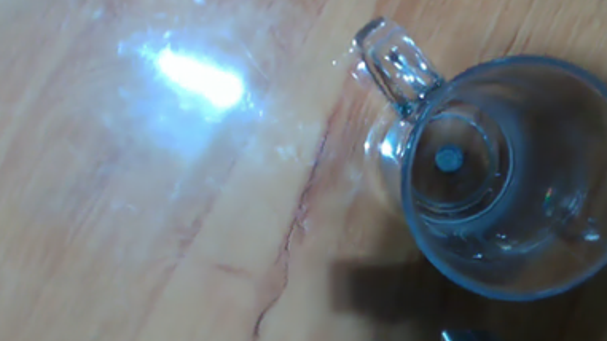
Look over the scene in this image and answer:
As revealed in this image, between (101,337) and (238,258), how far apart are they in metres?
0.083

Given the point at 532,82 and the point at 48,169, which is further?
the point at 48,169

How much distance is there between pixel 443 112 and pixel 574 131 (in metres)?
0.092

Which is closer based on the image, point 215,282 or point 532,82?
point 532,82

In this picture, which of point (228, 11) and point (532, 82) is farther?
point (228, 11)

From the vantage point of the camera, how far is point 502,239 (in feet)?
1.186

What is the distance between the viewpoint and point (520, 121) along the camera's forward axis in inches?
14.30

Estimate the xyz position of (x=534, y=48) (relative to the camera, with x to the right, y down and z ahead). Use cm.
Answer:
(12.7, -6.7, 38.9)

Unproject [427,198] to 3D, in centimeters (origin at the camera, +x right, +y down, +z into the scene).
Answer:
(6.8, 1.5, 39.2)

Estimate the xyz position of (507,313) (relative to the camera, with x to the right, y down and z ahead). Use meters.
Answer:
(0.115, 0.081, 0.400)

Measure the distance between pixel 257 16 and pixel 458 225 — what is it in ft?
0.510

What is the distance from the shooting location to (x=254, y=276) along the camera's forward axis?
0.394 m

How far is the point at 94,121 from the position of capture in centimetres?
38.5

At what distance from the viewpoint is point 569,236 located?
0.992 ft

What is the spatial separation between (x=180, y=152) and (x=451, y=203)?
14.9 centimetres

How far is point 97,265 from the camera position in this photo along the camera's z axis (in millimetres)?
391

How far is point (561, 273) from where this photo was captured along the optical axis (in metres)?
0.275

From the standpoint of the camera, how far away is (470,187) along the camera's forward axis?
39.2cm

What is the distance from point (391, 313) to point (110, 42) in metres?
0.209

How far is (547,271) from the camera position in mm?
286

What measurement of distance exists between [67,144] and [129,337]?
0.108 metres
